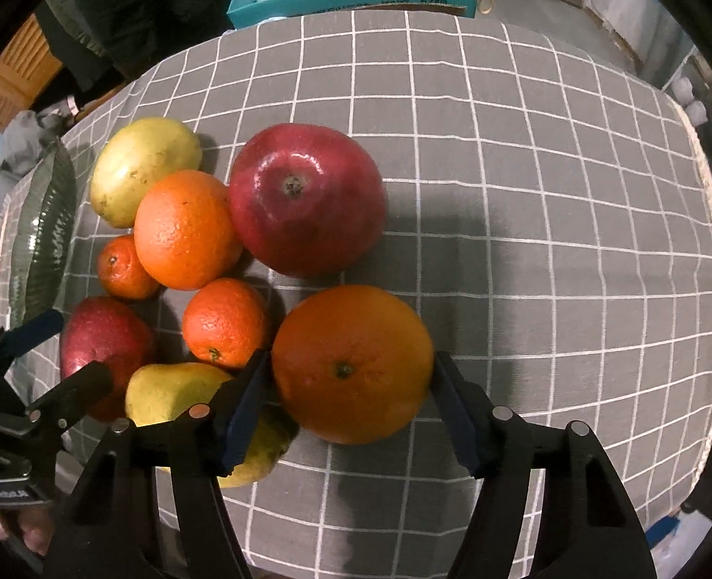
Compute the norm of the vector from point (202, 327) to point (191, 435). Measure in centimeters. About 6.3 centimeters.
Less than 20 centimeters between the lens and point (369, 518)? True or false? True.
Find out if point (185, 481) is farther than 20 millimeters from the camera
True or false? True.
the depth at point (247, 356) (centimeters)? About 11.9 centimeters.
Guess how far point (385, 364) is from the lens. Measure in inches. About 3.6 inches.
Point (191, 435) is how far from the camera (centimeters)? About 6.1 centimeters.
